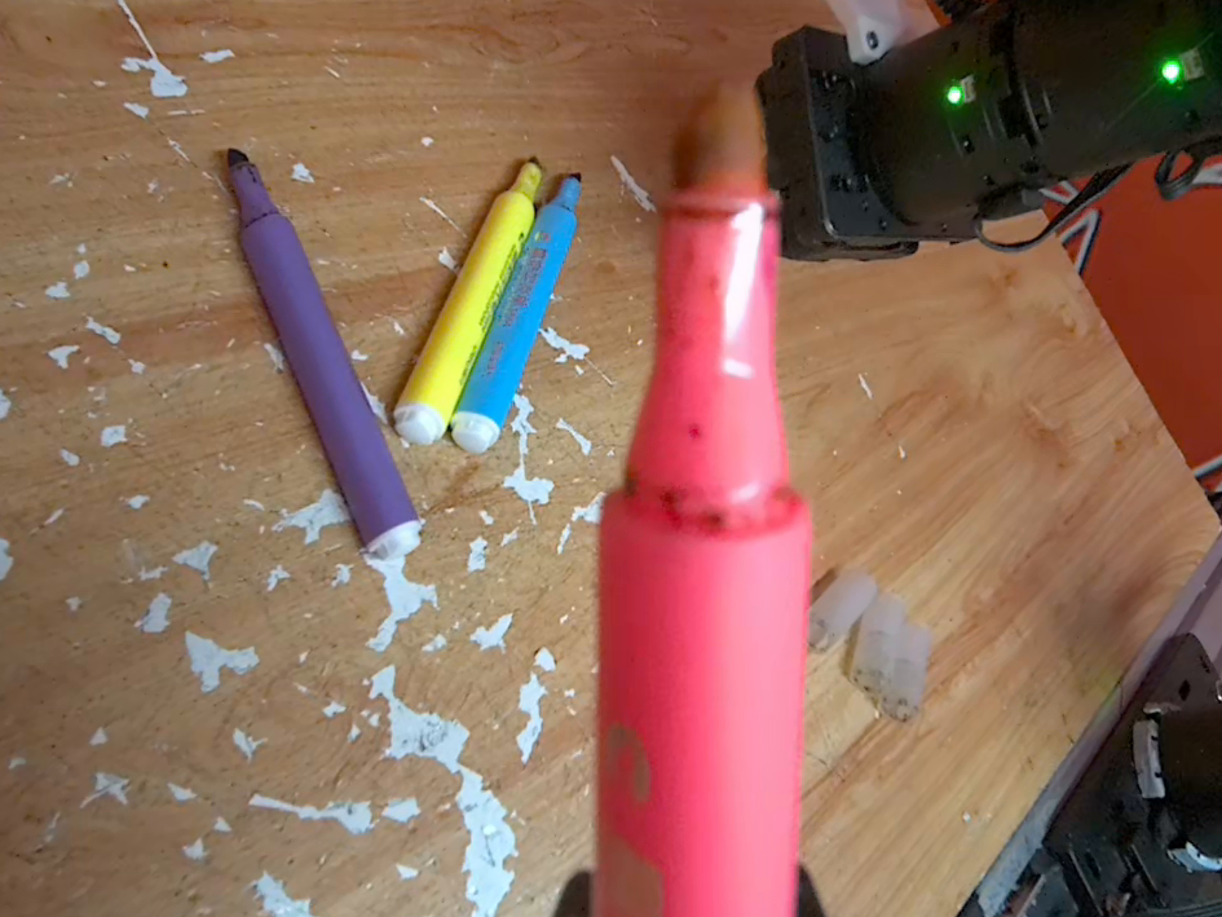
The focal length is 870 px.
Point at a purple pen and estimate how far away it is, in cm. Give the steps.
Position in the image: (349, 426)
Endpoints: (235, 150), (402, 555)
Apparent span = √((402 - 235)² + (555 - 150)²) = 438 px
Actual span ≈ 12.3 cm
Depth = focal length · actual span / apparent span = 870 · 12.3 / 438 = 24.4 cm
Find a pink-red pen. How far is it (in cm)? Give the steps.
Position in the image: (702, 517)
Endpoints: (599, 693), (802, 700)
Apparent span = √((802 - 599)² + (700 - 693)²) = 203 px
Actual span ≈ 1.4 cm
Depth = focal length · actual span / apparent span = 870 · 1.4 / 203 = 6.0 cm
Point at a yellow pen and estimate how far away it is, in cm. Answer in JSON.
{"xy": [453, 344], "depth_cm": 27.2}
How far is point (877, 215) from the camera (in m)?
0.297
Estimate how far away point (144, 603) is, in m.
0.208
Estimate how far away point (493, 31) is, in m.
0.355
